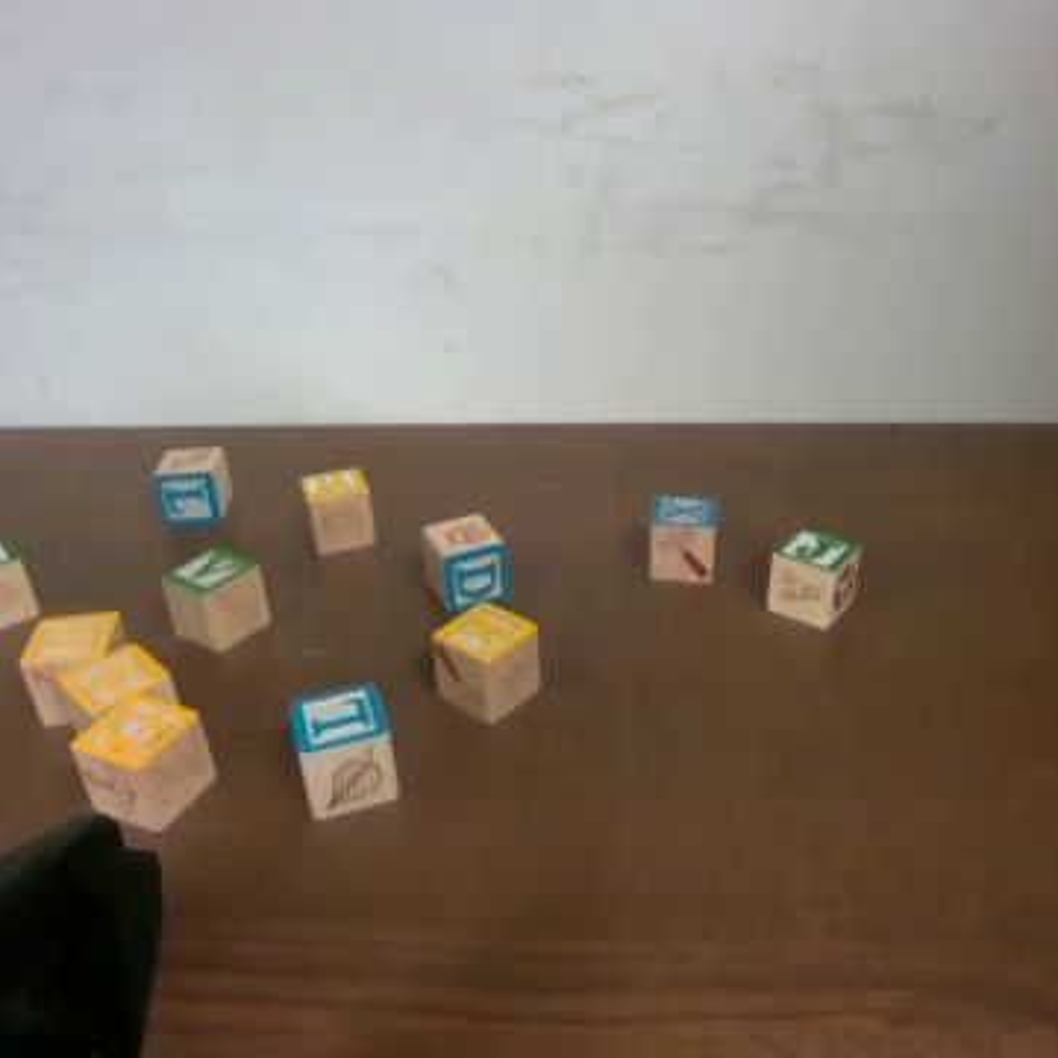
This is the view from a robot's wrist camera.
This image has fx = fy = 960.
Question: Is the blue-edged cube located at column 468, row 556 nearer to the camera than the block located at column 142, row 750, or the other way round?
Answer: The block

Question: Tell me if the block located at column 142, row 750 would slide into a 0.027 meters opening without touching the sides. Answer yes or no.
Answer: No

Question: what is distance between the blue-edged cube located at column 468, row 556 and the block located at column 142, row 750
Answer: 0.160 meters

